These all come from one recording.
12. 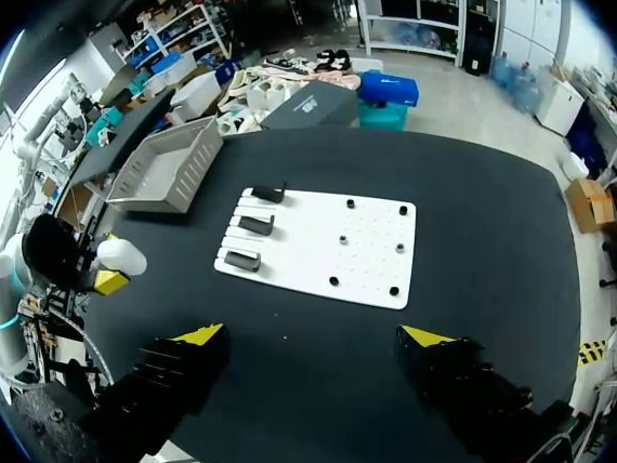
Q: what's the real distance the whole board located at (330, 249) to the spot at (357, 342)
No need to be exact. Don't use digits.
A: thirteen centimetres
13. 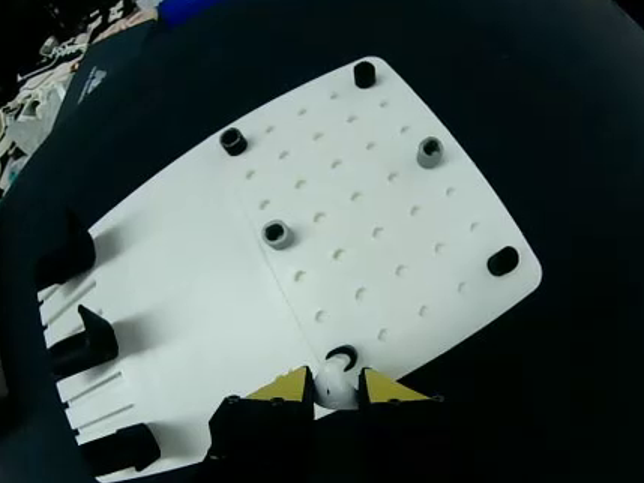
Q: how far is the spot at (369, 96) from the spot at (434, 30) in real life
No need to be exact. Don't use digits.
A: nine centimetres
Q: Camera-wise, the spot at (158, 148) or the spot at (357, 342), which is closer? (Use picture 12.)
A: the spot at (357, 342)
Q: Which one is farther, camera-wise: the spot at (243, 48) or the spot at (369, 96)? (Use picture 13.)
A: the spot at (243, 48)
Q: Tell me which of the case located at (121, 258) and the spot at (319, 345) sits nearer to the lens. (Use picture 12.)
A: the case located at (121, 258)
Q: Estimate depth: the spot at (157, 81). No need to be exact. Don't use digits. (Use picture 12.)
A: one hundred seventy-three centimetres
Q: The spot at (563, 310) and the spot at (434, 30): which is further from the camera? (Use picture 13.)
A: the spot at (434, 30)
